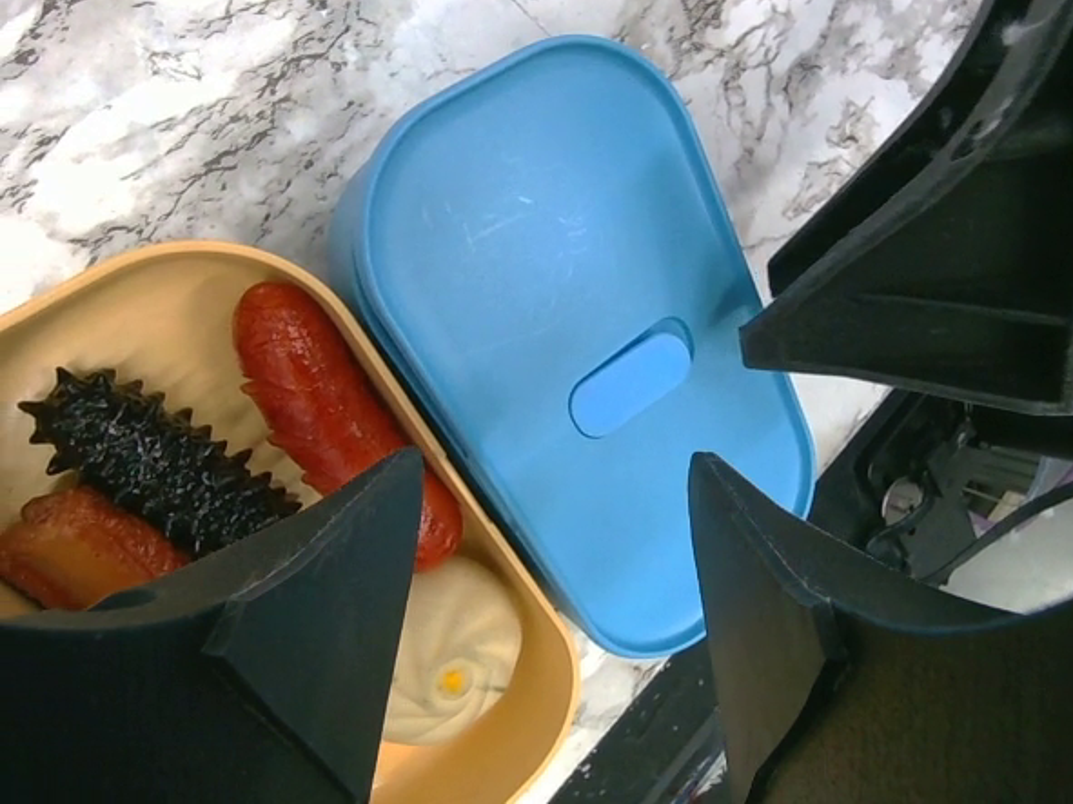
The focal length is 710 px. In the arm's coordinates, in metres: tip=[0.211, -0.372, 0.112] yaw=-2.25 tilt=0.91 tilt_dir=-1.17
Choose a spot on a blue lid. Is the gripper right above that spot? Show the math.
Blue lid: pixel (558, 294)
Going straight down, the gripper lands at: (468, 431)
Offset right in the image ≈ 0.027 m
Offset up in the image ≈ 0.036 m
Image right, in the arm's axes = (cos(yaw), sin(yaw)) = (cos(-2.25), sin(-2.25)) = (-0.628, -0.778)
Image up, in the arm's axes = (-sin(yaw), cos(yaw)) = (0.778, -0.628)
Move = offset right × image right + offset up × image up = 0.027 × (-0.628, -0.778) + 0.036 × (0.778, -0.628) = (0.011, -0.044) m
Goal = tip + move = (0.211, -0.372) + (0.011, -0.044) = (0.222, -0.416) m
Length of the move = √(0.011² + (-0.044)²) = 0.045 m
Lined up (within 0.02 m)? 0.045 ≥ 0.02, so no
